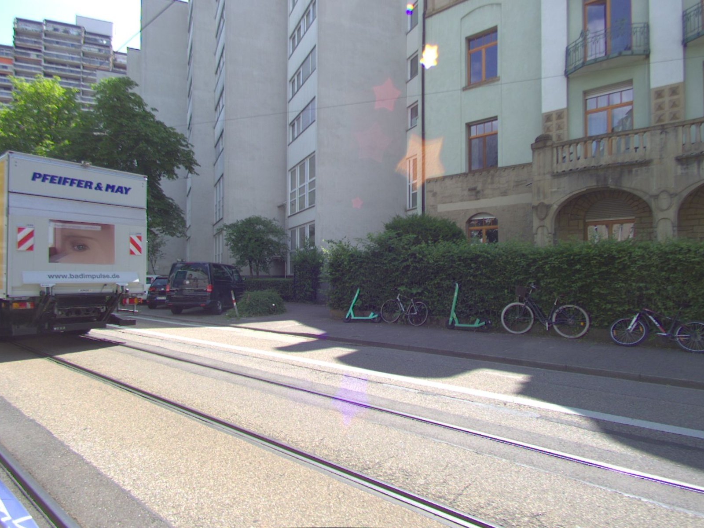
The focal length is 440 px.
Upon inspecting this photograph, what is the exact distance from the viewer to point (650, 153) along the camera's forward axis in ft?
40.0

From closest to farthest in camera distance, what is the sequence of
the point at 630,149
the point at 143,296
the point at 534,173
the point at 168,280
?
the point at 143,296, the point at 168,280, the point at 630,149, the point at 534,173

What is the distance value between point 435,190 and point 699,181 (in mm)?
8856

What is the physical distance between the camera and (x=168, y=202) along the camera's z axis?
8.76 metres

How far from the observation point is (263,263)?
25406mm

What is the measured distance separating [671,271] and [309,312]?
1182cm

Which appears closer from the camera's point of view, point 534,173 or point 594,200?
point 594,200

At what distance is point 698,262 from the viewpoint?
8.39 m

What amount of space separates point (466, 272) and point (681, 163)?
6.33 meters

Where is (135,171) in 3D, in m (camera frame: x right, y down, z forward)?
(-4.15, -1.72, 8.25)

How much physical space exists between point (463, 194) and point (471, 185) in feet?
1.58

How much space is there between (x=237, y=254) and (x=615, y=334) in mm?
19455

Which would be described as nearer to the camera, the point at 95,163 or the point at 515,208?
the point at 95,163

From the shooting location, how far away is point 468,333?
34.1ft

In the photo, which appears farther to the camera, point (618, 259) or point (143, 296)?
point (618, 259)

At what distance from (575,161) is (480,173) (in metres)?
4.31

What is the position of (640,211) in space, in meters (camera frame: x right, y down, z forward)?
(8.72, -1.53, 13.64)

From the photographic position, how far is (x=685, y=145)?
11788 millimetres

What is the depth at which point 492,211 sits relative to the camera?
671 inches

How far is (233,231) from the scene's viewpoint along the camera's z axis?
82.9 feet

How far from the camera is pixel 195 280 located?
15727 mm

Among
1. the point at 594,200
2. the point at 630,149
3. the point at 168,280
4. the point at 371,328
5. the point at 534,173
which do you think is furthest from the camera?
the point at 534,173

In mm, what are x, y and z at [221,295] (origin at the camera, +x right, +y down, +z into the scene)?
(-5065, 1206, 16845)
